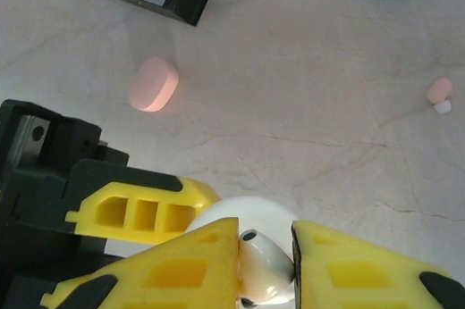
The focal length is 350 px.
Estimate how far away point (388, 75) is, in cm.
30.2
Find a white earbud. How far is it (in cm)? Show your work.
Pixel: (266, 270)
Opposite edges: (264, 235), (268, 299)
Apparent span = √((268 − 264)² + (299 − 235)²) = 64 px
True span ≈ 1.4 cm
Depth = focal length × true span / apparent span = 350 × 1.4 / 64 = 7.7 cm
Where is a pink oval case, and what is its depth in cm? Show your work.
Pixel: (154, 83)
Opposite edges: (141, 110), (166, 61)
Apparent span = √((166 − 141)² + (110 − 61)²) = 55 px
True span ≈ 5.7 cm
Depth = focal length × true span / apparent span = 350 × 5.7 / 55 = 36.3 cm
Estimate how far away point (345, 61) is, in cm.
31.8
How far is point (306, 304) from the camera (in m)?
0.07
